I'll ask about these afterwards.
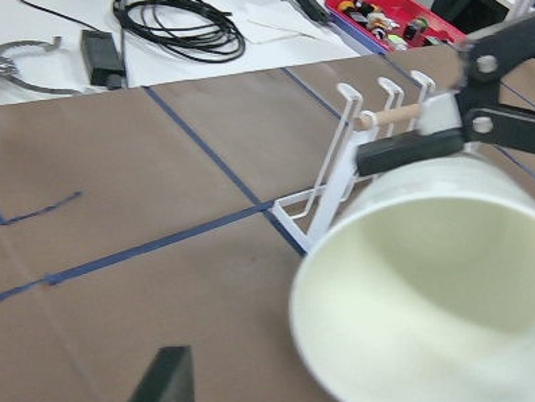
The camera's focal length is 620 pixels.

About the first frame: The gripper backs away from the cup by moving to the left.
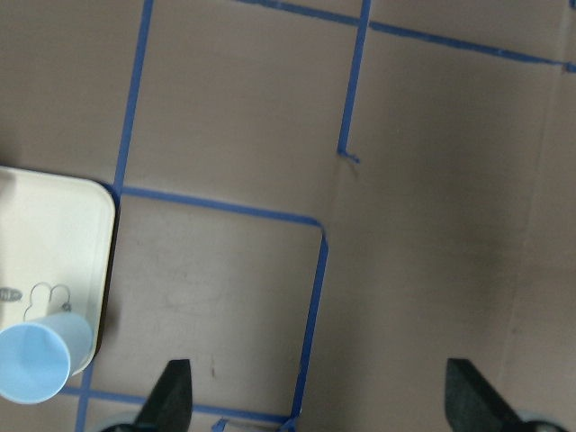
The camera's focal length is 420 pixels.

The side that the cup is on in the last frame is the left.
